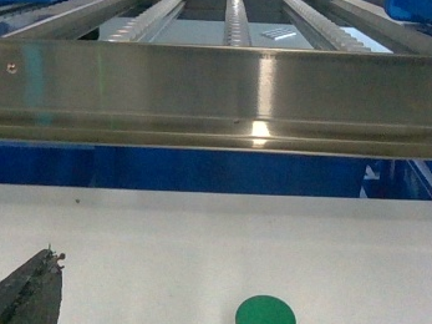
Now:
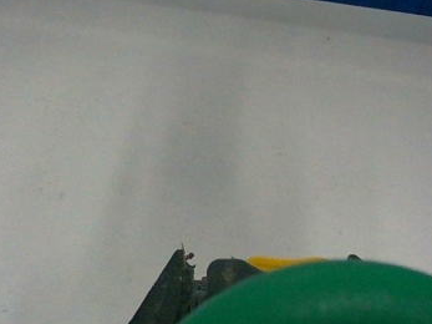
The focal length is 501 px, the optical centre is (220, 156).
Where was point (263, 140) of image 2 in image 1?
[230, 301]
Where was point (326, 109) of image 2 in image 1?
[275, 273]
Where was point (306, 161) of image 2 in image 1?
hidden
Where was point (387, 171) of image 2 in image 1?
[326, 313]
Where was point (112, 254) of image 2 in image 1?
out of view
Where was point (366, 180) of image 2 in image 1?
[311, 322]
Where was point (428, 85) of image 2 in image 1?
[348, 247]
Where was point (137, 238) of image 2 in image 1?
out of view
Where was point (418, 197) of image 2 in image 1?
out of view
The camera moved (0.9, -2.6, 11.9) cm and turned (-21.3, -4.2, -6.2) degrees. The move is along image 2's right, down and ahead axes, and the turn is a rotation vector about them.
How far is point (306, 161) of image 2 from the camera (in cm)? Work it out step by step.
Match in image 1: hidden, so can't triangulate
Estimated depth: about 31.3 cm
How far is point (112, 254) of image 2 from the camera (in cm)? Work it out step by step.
Match in image 1: out of view, so can't triangulate
Estimated depth: about 26.5 cm
